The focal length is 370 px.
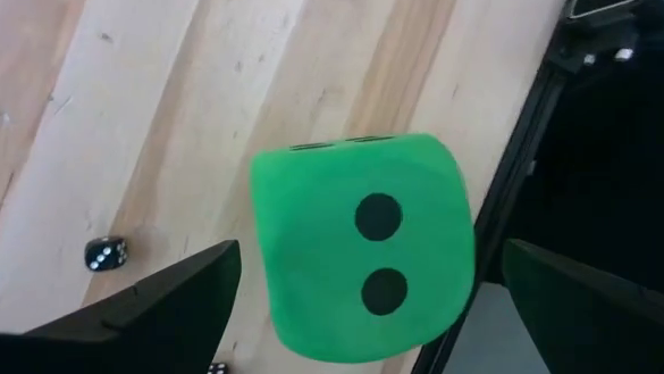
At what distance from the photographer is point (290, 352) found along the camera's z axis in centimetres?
21.2

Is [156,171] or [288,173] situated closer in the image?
[288,173]

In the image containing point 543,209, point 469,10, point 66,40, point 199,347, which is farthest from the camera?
point 543,209

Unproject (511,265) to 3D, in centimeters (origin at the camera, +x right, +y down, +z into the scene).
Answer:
(5.1, 2.2, 10.3)

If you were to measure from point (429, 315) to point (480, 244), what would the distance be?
11.1 cm

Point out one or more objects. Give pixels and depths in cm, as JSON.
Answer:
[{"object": "green die", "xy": [361, 259], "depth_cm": 12.5}]

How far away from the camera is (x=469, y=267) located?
0.450 feet

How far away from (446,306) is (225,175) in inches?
4.88

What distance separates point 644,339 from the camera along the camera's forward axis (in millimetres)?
62

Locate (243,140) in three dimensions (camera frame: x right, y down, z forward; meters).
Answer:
(-0.046, -0.024, 0.192)

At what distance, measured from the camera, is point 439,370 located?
233 mm

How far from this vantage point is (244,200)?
19.6 cm

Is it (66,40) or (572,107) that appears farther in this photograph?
(572,107)

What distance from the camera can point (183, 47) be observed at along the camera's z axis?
0.181 meters

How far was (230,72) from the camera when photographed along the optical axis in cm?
18.6

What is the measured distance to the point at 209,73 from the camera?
0.184m

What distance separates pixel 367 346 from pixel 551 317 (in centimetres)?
6.5
